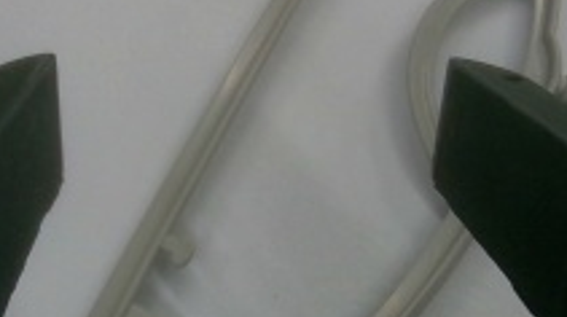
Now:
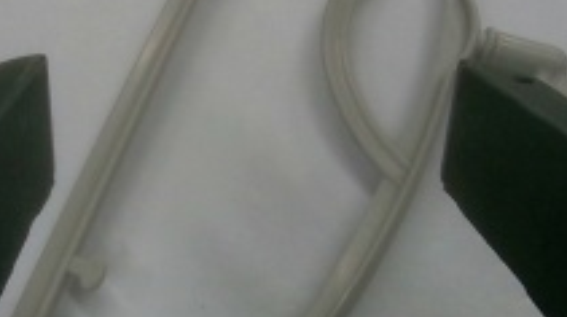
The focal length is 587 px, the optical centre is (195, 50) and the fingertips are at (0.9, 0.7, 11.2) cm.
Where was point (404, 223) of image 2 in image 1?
[470, 248]
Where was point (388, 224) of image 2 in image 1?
[456, 246]
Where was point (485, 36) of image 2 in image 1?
[565, 82]
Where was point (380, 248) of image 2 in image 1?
[446, 267]
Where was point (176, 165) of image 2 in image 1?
[261, 164]
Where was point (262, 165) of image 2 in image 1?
[340, 175]
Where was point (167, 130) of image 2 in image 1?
[256, 130]
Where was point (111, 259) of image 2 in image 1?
[197, 242]
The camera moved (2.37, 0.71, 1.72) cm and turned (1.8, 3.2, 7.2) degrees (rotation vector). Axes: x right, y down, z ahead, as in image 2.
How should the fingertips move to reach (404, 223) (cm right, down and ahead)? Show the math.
In image 1: (470, 248)
Lens distortion: small
Corrected for the turn = (470, 248) rotated by (-1.8, -3.2, -7.2) degrees = (457, 230)
Disparity in x = 457 - 404 = 53 px
Pixels from centre = 457 - 195 = 262 px
Depth = (focal length × move right - pixels from centre × move ahead) / disparity = (587 × 2.37 - 262 × 1.72) / 53 = (1391.19 - 450.64) / 53 = 940.55 / 53 = 17.7 cm
Right of the camera = (x - centre x) × depth / focal length = (404 - 195) × 17.7 / 587 = 6.3 cm
Down from the camera = (y - centre y) × depth / focal length = (223 - 50) × 17.7 / 587 = 5.2 cm
Offset = (right, down, depth) - fingertips = (6.3, 5.2, 17.7) - (0.9, 0.7, 11.2) = (5.4, 4.5, 6.5) cm
Would the fingertips close on that exact spot? no
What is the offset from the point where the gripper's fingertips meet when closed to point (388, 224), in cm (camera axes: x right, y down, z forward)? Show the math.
In image 1: (456, 246)
Lens distortion: small
Corrected for the turn = (456, 246) rotated by (-1.8, -3.2, -7.2) degrees = (443, 230)
Disparity in x = 443 - 388 = 55 px
Pixels from centre = 443 - 195 = 248 px
Depth = (focal length × move right - pixels from centre × move ahead) / disparity = (587 × 2.37 - 248 × 1.72) / 55 = (1391.19 - 426.56) / 55 = 964.63 / 55 = 17.5 cm
Right of the camera = (x - centre x) × depth / focal length = (388 - 195) × 17.5 / 587 = 5.8 cm
Down from the camera = (y - centre y) × depth / focal length = (224 - 50) × 17.5 / 587 = 5.2 cm
Offset = (right, down, depth) - fingertips = (5.8, 5.2, 17.5) - (0.9, 0.7, 11.2) = (4.9, 4.5, 6.3) cm
Would the fingertips close on that exact spot? no
